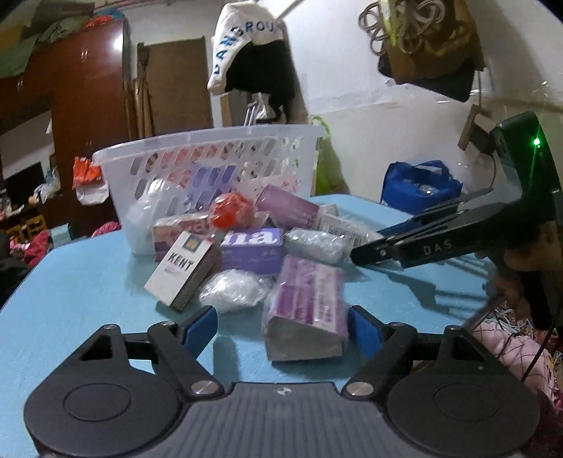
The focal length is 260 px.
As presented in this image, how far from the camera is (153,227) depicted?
0.794 feet

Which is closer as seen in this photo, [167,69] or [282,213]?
[282,213]

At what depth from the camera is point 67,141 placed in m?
1.650

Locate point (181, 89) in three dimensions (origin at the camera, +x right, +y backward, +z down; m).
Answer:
(-1.103, -2.354, -1.774)

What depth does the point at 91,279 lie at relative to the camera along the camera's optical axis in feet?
0.758

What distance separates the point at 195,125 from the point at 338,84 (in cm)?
213.7

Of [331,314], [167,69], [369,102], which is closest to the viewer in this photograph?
[331,314]

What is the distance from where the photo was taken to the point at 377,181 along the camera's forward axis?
3.139 ft

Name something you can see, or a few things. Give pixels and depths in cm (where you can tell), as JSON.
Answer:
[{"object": "white KENT box", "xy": [182, 270], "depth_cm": 18.3}, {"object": "blue worktop", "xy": [80, 299], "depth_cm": 19.5}, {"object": "purple wrapped pack", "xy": [306, 307], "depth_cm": 13.7}, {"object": "white slotted basket", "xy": [210, 162], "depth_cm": 26.5}, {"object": "clear crumpled bag", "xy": [233, 289]}]

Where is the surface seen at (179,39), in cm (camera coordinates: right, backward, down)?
(-115.6, -208.9, -238.4)

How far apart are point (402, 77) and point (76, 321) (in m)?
0.722

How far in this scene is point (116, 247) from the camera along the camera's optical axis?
30.9 cm

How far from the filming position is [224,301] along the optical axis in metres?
0.172

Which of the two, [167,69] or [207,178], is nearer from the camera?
[207,178]

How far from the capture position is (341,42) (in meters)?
0.843

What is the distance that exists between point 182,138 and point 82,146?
2.425 metres

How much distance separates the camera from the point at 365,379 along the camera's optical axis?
0.209 ft

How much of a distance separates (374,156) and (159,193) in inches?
34.93
